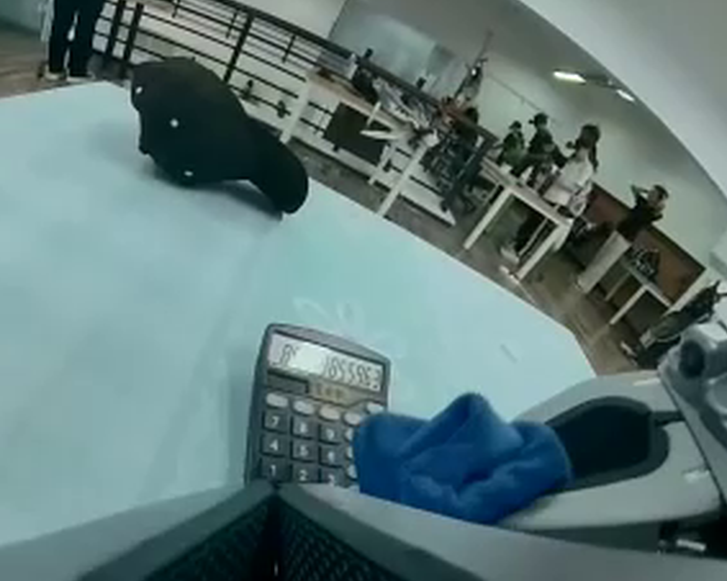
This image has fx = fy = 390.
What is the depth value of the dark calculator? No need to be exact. around 27 cm
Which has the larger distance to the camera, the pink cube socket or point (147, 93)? not in view
